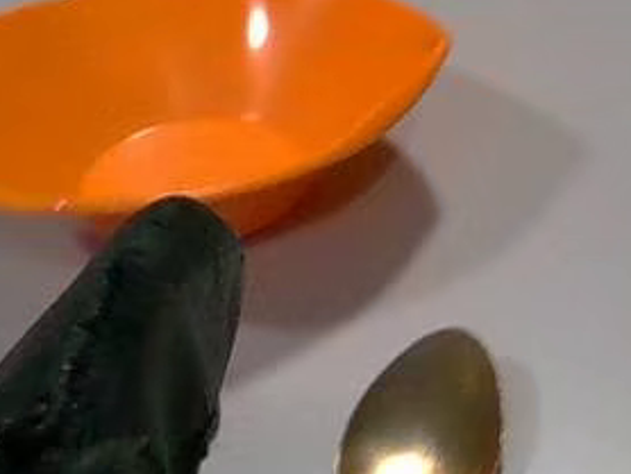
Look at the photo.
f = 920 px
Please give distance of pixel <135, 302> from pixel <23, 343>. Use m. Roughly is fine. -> 0.01
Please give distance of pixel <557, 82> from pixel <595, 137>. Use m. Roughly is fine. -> 0.05
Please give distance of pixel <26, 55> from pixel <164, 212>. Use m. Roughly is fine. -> 0.30
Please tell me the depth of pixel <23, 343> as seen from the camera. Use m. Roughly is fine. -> 0.08
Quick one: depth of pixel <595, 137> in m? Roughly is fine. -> 0.35
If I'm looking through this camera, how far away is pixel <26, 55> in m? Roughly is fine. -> 0.37
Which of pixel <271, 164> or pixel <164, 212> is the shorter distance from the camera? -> pixel <164, 212>
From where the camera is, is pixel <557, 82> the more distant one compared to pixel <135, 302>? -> Yes.
